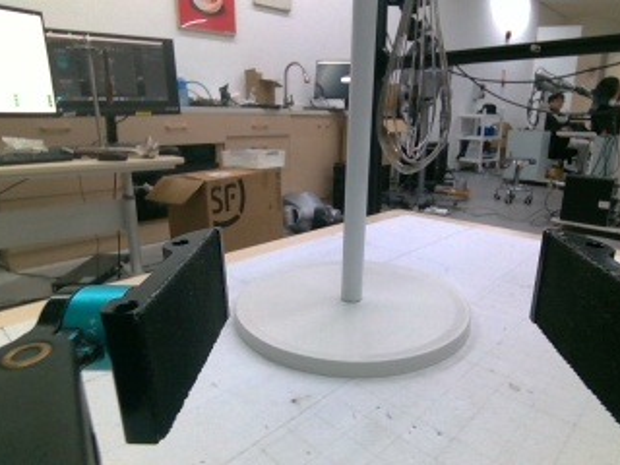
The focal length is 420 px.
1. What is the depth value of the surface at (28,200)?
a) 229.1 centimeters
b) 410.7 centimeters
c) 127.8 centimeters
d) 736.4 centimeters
a) 229.1 centimeters
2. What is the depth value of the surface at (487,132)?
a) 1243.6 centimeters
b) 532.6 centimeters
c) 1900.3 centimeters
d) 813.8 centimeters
b) 532.6 centimeters
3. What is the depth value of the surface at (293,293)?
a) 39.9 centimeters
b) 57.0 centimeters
a) 39.9 centimeters
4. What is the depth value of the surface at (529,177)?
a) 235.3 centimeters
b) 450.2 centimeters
b) 450.2 centimeters
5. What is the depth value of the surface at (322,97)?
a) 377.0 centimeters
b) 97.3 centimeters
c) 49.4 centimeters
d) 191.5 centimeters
a) 377.0 centimeters
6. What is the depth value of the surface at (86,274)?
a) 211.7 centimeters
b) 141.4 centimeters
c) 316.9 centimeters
a) 211.7 centimeters
